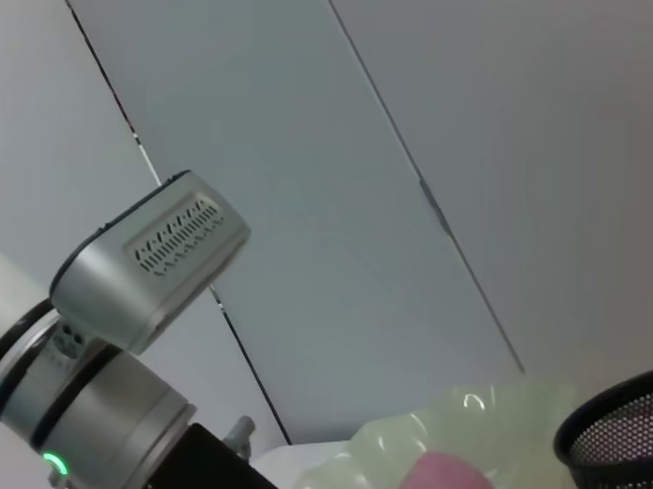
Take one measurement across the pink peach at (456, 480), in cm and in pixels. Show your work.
Actual span ~ 5.4 cm
Edges: (402, 480), (490, 480)
Span in pixels = 490 - 402 = 88 px
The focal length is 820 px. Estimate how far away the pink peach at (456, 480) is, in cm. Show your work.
Distance from the camera = focal length * actual span / span in pixels = 820 * 5.4 / 88 = 50.3 cm
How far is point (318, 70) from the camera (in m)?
0.689
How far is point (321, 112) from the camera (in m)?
0.708
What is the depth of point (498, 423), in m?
0.588
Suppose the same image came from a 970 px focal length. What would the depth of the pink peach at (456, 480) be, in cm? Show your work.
Distance from the camera = focal length * actual span / span in pixels = 970 * 5.4 / 88 = 59.5 cm
